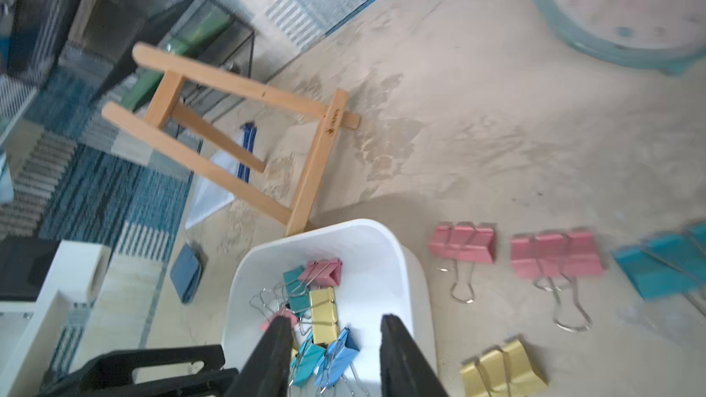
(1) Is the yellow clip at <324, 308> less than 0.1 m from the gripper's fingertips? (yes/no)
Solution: No
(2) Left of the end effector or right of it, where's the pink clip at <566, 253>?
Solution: Right
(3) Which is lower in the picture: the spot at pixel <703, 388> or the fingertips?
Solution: The spot at pixel <703, 388>
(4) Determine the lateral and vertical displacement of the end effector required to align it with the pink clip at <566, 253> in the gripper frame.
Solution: Right by 0.159 m, down by 0.049 m
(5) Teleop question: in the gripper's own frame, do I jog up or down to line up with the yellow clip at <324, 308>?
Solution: Down
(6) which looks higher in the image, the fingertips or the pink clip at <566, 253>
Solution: The pink clip at <566, 253>
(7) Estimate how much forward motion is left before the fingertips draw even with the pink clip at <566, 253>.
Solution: 0.092 m
